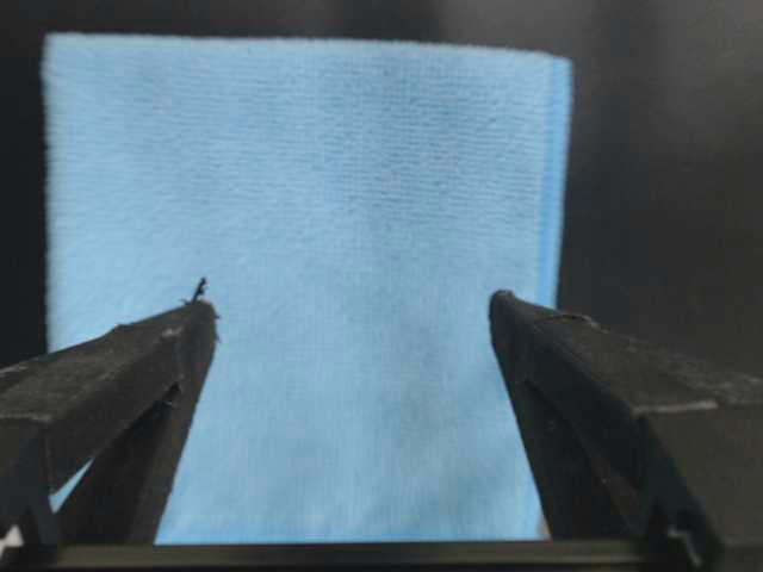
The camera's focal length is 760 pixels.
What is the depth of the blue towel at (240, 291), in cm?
22.6
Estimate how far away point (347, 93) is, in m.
0.219
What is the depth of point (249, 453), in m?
0.227
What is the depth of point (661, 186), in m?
0.221
